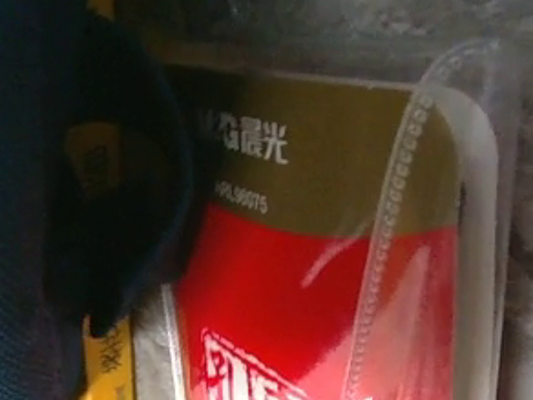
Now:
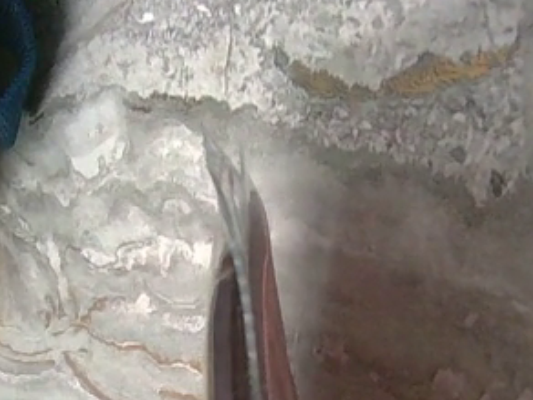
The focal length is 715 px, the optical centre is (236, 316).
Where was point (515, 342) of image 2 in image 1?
out of view
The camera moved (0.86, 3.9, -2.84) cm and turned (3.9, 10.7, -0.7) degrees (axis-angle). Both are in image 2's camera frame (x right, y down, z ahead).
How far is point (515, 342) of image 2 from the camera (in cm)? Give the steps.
Same point in image 1: out of view, so can't triangulate
Estimated depth ≈ 9.8 cm
